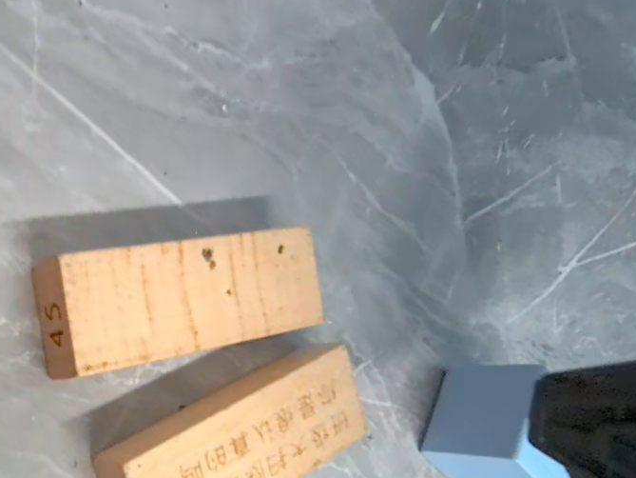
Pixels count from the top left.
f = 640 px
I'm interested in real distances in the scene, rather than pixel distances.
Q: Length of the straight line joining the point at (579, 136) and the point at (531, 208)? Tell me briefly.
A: I'd say 5.0 centimetres.
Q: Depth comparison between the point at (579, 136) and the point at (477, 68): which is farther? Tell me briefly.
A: Looks like the point at (579, 136).
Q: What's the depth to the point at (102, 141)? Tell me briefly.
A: 15.4 centimetres, roughly.
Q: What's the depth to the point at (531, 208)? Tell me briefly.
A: Roughly 29.3 centimetres.
